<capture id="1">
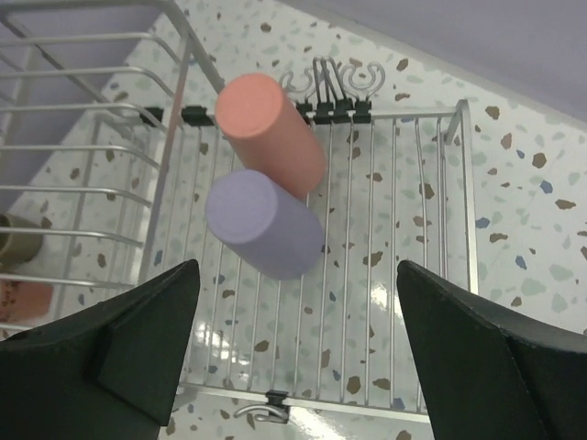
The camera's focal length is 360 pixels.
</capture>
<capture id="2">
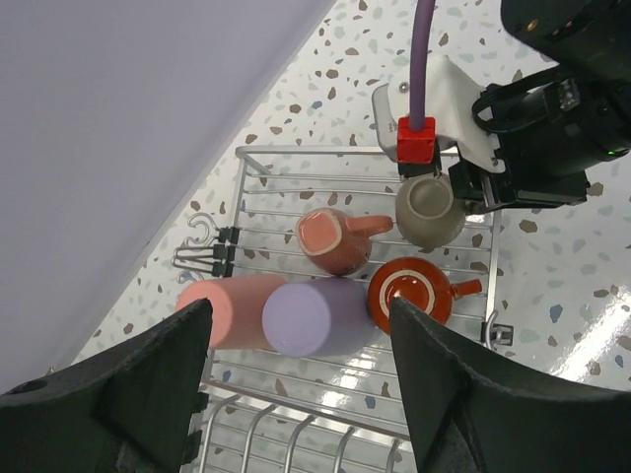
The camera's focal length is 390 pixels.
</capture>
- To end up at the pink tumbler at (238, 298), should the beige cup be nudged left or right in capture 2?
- Left.
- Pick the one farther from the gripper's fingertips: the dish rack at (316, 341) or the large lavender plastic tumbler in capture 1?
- The dish rack.
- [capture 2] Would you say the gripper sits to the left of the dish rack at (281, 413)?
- No.
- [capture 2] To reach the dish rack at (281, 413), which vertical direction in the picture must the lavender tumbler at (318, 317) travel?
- Down.
